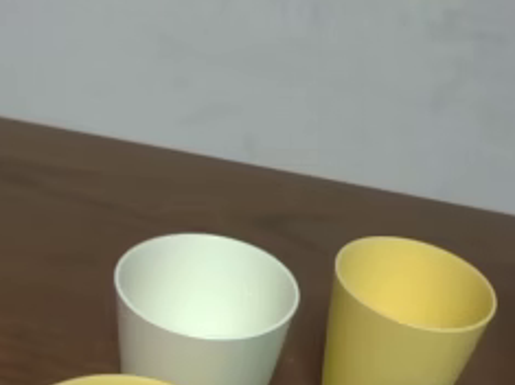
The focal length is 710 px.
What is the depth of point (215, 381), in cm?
28.4
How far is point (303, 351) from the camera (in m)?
0.406
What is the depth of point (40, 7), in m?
0.549
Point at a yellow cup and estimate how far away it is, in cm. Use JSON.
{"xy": [410, 298], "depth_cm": 35.8}
